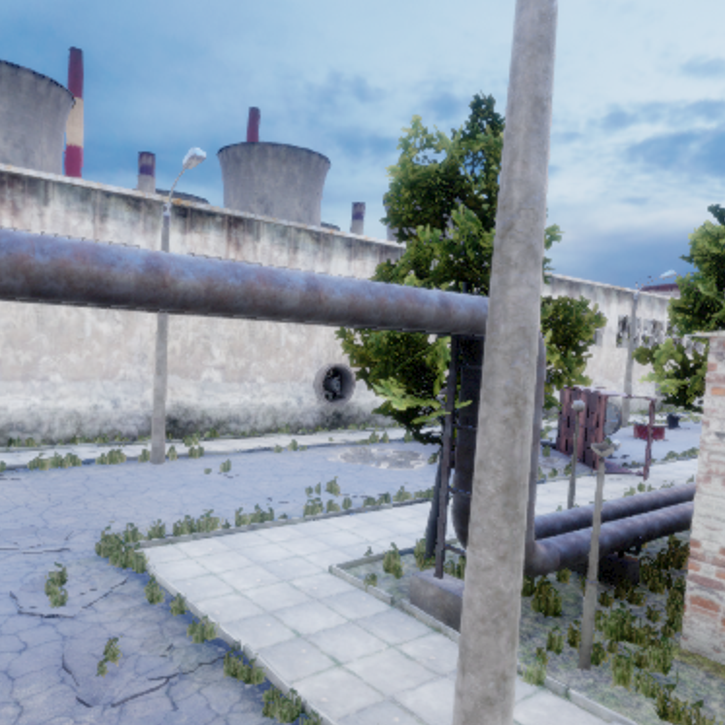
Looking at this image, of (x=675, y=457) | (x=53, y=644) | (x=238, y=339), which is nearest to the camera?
(x=53, y=644)

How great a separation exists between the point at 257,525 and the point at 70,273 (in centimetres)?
1039

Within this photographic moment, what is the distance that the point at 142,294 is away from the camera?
19.4ft

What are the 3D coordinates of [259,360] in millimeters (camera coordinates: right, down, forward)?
(-4873, -53, 29040)

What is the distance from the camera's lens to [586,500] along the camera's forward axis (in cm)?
2000

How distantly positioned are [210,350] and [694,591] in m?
21.6

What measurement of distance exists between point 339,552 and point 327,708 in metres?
5.81

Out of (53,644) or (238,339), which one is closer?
(53,644)

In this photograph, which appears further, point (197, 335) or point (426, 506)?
point (197, 335)

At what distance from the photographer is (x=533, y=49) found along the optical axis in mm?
4503

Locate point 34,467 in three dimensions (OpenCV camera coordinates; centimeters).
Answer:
(-1046, 335, 1934)

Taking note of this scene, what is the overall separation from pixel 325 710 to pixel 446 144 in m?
9.71

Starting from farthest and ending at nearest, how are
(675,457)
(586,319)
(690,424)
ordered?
(690,424) > (675,457) > (586,319)

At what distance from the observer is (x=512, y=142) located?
4562 millimetres

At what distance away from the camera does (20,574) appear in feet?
36.5

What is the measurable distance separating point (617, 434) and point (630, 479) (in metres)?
14.9

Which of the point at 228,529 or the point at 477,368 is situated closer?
the point at 477,368

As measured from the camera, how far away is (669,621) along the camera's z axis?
1073 centimetres

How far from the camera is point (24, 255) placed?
521cm

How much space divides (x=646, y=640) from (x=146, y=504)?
39.8ft

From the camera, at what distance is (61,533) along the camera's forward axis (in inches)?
525

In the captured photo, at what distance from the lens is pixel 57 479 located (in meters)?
18.4

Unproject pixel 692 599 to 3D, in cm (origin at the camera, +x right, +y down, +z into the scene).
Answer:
(524, 379, 992)
